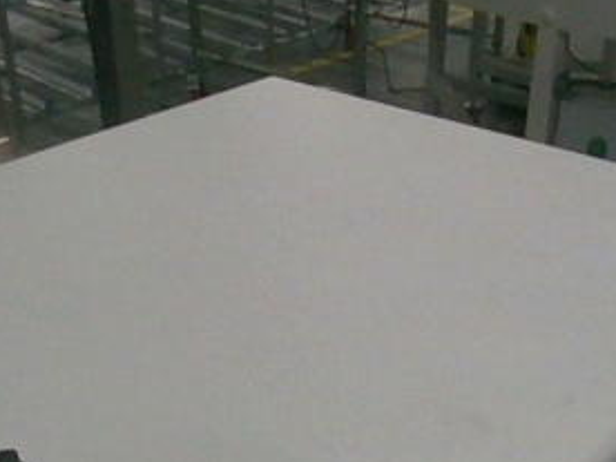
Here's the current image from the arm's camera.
Relative to the camera, the bare white table at (248, 331) sits at a depth of 0.478 m.
Relative to the camera, the point at (489, 420) sits at a depth of 0.401 m.
Relative to the camera, the point at (449, 329) sits at a depth of 0.473 m.
Relative to the camera, the point at (483, 255) sits at a depth of 0.548 m.
Relative to the camera, the point at (275, 295) sits at a depth of 0.513 m.
